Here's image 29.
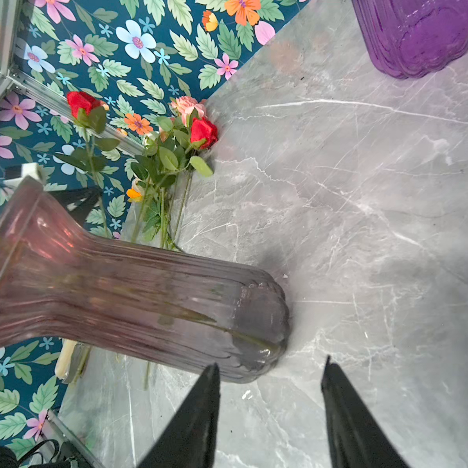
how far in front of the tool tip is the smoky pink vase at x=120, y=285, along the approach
approx. 7.3 cm
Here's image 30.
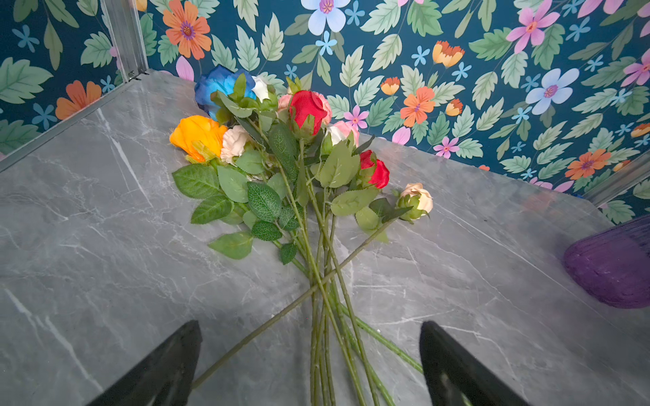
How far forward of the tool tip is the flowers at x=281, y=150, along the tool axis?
approx. 21.1 cm
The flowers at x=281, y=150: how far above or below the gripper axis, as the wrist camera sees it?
up by 1.8 cm
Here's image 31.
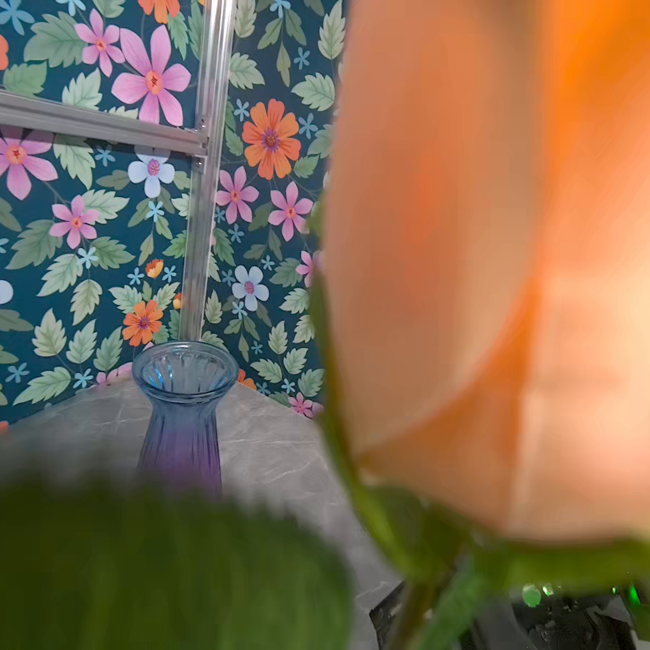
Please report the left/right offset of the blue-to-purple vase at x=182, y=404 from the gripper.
left by 18.1 cm
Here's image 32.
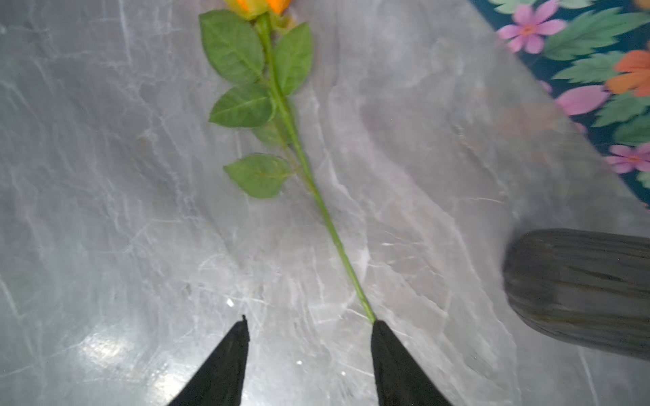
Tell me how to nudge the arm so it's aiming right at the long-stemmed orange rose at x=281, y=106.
left by 2.7 cm, up by 7.2 cm
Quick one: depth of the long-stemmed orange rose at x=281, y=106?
approx. 18.7 cm
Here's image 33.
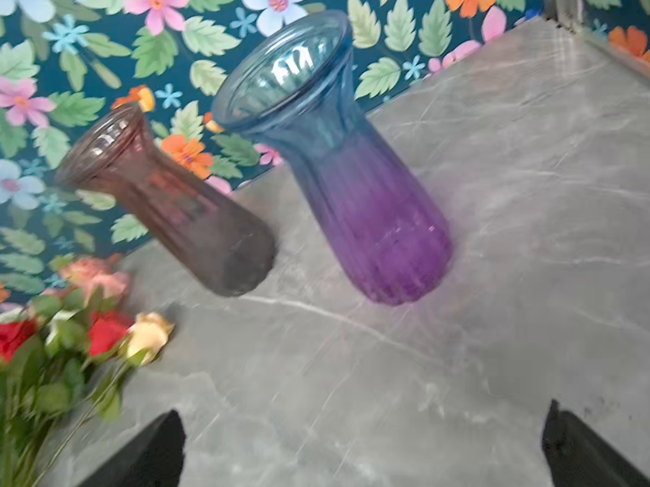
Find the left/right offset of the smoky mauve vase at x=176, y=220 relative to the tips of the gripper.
left by 18.7 cm
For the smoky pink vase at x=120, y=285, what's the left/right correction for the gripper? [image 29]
left by 9.4 cm
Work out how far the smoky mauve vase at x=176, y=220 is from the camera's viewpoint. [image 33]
approx. 38.3 cm
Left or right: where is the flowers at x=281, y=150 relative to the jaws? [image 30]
left
